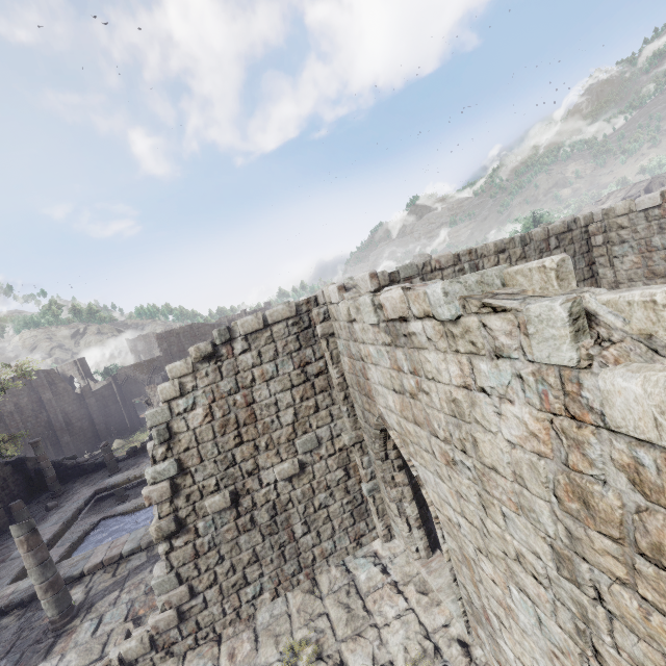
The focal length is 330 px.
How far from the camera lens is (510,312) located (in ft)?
8.82

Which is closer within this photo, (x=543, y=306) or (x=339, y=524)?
(x=543, y=306)

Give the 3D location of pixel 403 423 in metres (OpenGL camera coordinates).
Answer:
(1.17, -1.50, -5.55)

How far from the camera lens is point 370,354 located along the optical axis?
605cm

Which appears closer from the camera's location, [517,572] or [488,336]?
[488,336]

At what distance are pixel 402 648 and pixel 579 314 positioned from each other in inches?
293

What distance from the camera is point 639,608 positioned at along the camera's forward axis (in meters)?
2.38

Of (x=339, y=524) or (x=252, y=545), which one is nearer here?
(x=252, y=545)

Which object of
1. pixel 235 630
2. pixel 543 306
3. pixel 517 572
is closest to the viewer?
pixel 543 306

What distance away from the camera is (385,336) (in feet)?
17.0

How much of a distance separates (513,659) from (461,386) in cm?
443

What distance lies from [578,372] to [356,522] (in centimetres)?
839

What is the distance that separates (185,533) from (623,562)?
8.36 m

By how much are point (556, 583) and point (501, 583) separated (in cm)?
139

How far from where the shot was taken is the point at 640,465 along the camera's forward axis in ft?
6.72

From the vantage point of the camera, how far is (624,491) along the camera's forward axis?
2182 millimetres

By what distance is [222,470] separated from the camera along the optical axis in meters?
8.03

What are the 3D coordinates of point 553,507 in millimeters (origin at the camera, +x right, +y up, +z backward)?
(1869, -1480, -2828)

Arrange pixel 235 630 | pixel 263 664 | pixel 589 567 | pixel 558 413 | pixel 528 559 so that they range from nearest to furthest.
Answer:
pixel 558 413 → pixel 589 567 → pixel 528 559 → pixel 263 664 → pixel 235 630

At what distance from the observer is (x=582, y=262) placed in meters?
10.8

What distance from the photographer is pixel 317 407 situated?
28.0ft

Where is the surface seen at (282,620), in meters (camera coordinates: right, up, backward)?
(-1.18, -6.72, -7.77)

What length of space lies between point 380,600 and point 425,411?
561 cm
